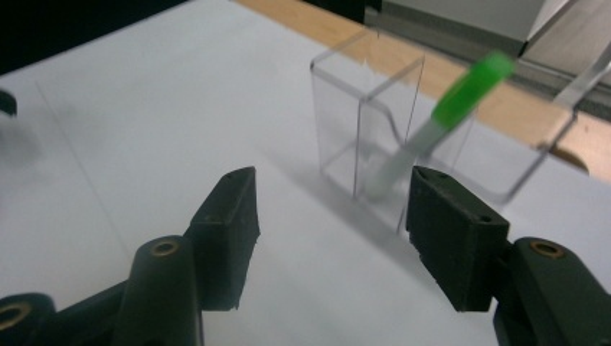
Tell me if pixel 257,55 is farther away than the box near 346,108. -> yep
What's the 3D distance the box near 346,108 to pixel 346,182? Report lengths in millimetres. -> Around 74 mm, point to point.
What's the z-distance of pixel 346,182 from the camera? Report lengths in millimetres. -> Pixel 346,182 sits about 246 mm away.
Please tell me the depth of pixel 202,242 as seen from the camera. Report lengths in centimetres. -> The camera is 7.0 cm from pixel 202,242.
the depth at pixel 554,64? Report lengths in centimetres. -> That's 138.3 cm.
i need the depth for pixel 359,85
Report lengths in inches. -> Its depth is about 9.2 in.
